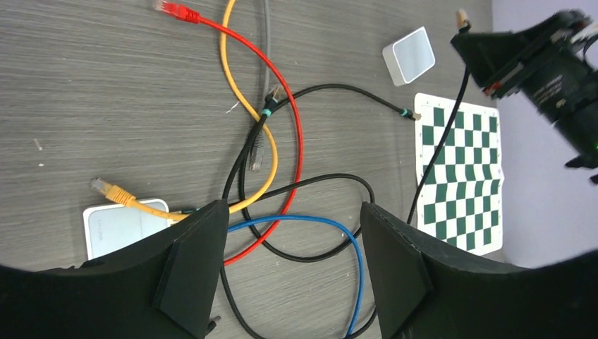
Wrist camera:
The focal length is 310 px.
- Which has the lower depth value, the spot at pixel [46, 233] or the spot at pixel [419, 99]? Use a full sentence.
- Depth-wise, of the spot at pixel [46, 233] and the spot at pixel [419, 99], the nearer is the spot at pixel [46, 233].
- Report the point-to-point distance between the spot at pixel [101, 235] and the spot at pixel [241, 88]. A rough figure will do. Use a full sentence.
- The 3D distance between the spot at pixel [101, 235] and the spot at pixel [241, 88] comes to 214mm.
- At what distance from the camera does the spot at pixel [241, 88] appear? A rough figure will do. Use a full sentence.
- Judging by eye, the spot at pixel [241, 88] is 369mm from the camera.
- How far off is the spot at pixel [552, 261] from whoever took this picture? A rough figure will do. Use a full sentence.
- Relative to the camera, the spot at pixel [552, 261] sits at a depth of 703mm.
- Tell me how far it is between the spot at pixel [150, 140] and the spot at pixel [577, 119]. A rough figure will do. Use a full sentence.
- In the real scene, the spot at pixel [150, 140] and the spot at pixel [577, 119] are separated by 435mm, point to point.
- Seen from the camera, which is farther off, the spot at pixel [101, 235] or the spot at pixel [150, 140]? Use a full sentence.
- Of the spot at pixel [101, 235] and the spot at pixel [150, 140], the one sitting further away is the spot at pixel [150, 140].
